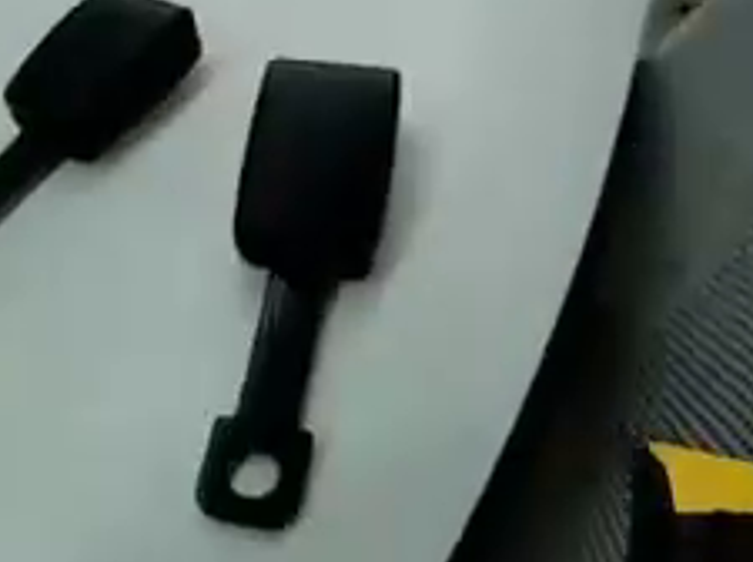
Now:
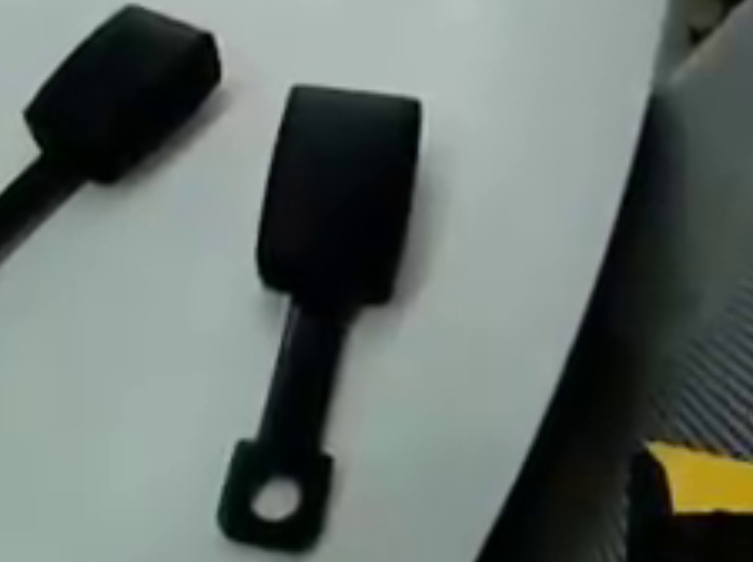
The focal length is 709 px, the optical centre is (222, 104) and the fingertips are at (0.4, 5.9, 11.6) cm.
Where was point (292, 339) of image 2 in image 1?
[272, 314]
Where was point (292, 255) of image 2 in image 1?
[270, 229]
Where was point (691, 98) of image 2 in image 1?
[678, 67]
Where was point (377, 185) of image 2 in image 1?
[356, 157]
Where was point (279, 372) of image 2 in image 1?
[258, 348]
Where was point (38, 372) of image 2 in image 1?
[19, 350]
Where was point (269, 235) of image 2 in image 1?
[247, 210]
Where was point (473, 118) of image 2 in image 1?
[455, 88]
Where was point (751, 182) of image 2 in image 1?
[740, 150]
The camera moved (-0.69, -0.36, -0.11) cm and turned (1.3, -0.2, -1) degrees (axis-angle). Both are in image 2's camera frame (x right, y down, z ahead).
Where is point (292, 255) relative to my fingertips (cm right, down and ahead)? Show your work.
In image 1: (270, 229)
Lens distortion: small
With the camera's turn undone = (270, 229) rotated by (-1.3, 0.2, 1) degrees = (270, 247)
Shift in x = 270 - 292 = -22 px
Pixels from centre = 270 - 222 = 48 px
Depth = (focal length * move right - pixels from centre * move ahead) / shift = (709 * (-0.69) - 48 * (-0.11)) / (-22) = (-489.21 - (-5.28)) / (-22) = -483.93 / (-22) = 22.0 cm
Right of the camera = (x - centre x) * depth / focal length = (292 - 222) * 22.0 / 709 = 2.2 cm
Down from the camera = (y - centre y) * depth / focal length = (255 - 104) * 22.0 / 709 = 4.7 cm
Offset = (right, down, depth) - fingertips = (2.2, 4.7, 22.0) - (0.4, 5.9, 11.6) = (1.8, -1.2, 10.4) cm
If I closed now, would that point be between the fingertips? no
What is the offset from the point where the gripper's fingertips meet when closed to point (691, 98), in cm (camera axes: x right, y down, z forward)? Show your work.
In image 1: (678, 67)
Lens distortion: too large to triangulate
Depth ≈ 25.8 cm
Right of the camera ≈ 20.2 cm
Down from the camera ≈ -0.3 cm
Offset = (right, down, depth) - fingertips = (20.2, -0.3, 25.8) - (0.4, 5.9, 11.6) = (19.8, -6.2, 14.2) cm
If I closed now, would that point be between the fingertips? no
